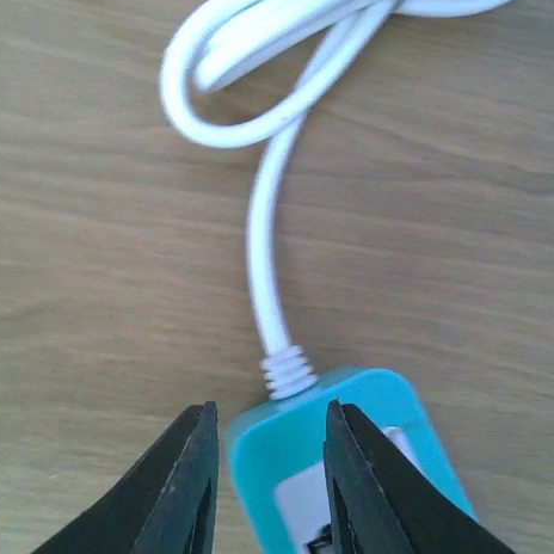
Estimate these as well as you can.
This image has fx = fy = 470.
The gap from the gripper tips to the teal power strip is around 18 millimetres.
